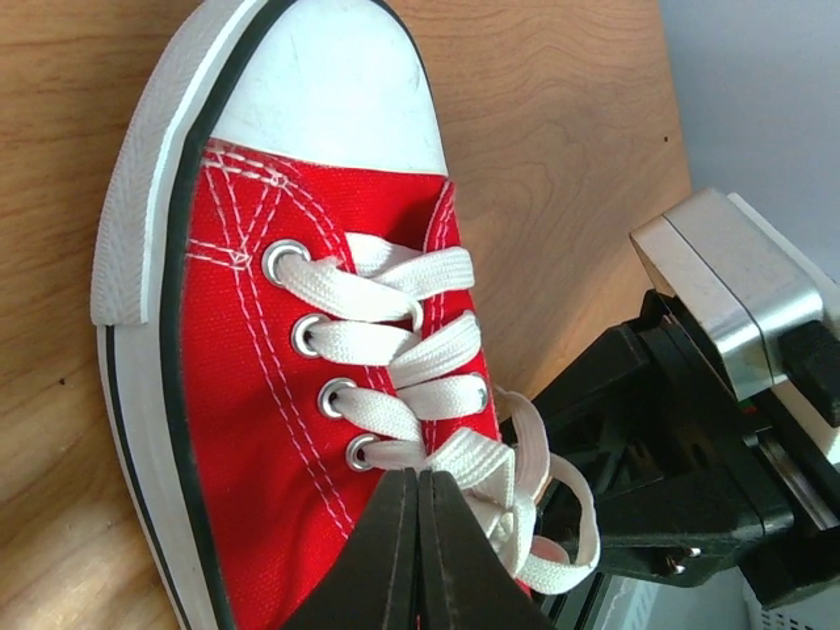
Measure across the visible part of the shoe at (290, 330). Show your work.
Real span ≈ 8.5 cm
Edge pixels: (106, 400), (471, 262)
Apparent span = sqrt((471 - 106)^2 + (400 - 262)^2) = 390 px
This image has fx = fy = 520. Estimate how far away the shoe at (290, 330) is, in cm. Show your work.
Distance = focal length * real span / apparent span = 520 * 8.5 / 390 = 11.3 cm
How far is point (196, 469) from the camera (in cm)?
9.5
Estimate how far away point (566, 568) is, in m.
0.121
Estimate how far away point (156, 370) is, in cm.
9.3
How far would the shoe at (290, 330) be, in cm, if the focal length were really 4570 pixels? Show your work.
Distance = focal length * real span / apparent span = 4570 * 8.5 / 390 = 99.6 cm
